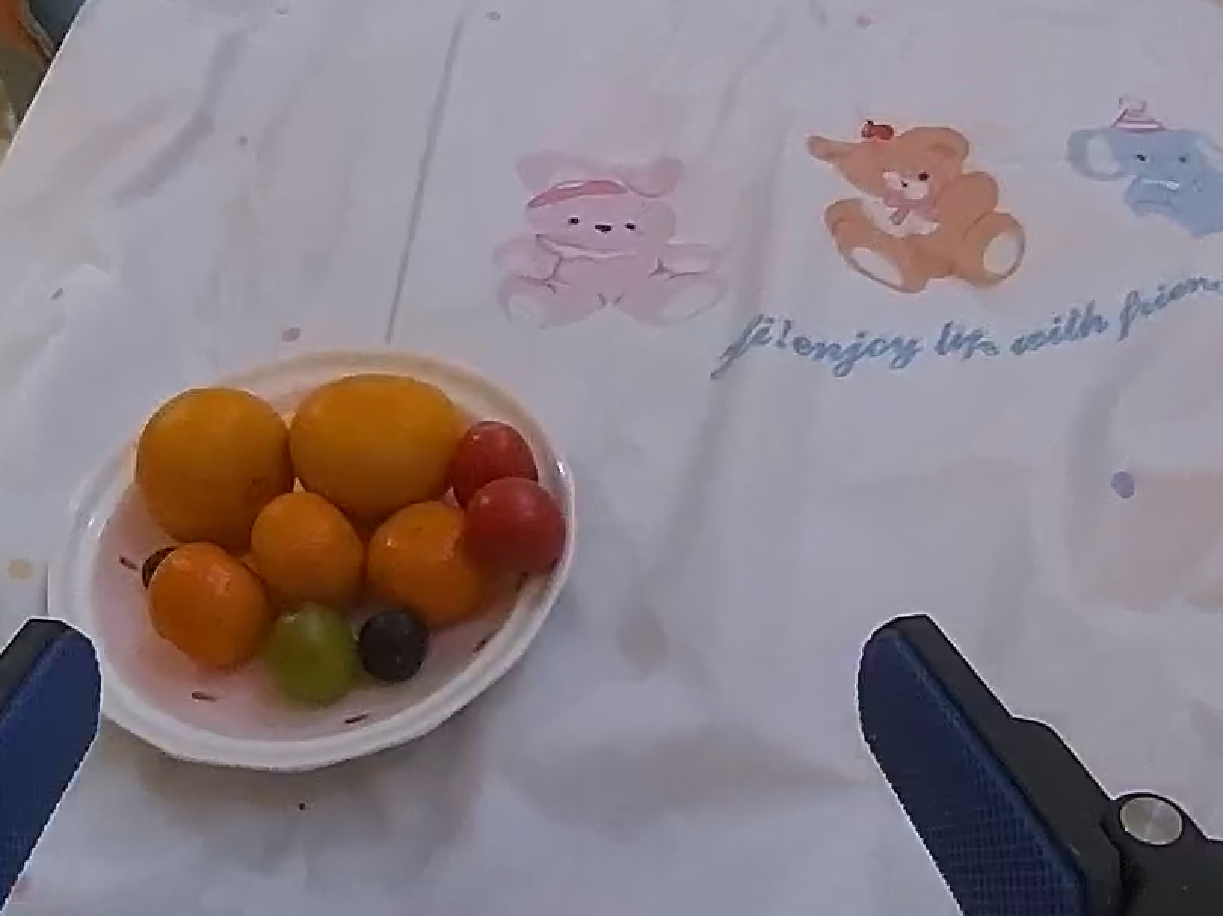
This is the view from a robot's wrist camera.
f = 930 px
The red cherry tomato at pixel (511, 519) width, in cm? Roughly 3.3 cm.
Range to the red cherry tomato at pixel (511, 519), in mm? Roughly 296 mm.
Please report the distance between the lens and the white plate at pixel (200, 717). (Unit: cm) Roughly 28.7 cm.
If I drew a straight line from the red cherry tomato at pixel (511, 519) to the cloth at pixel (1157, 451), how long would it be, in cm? Roughly 24.7 cm.
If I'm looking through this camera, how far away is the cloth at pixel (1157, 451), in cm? Roughly 28.3 cm.
